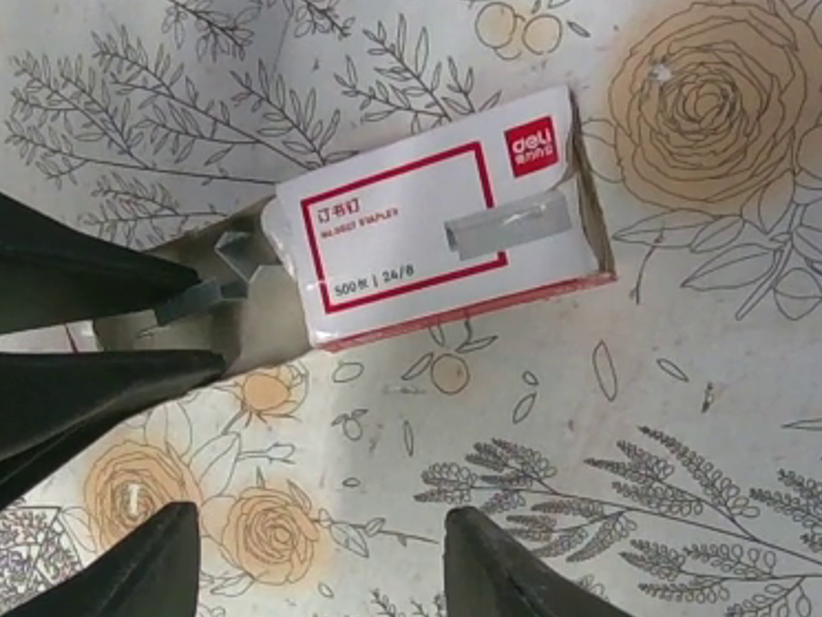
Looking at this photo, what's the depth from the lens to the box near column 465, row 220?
approximately 182 millimetres
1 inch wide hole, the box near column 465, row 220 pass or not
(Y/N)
N
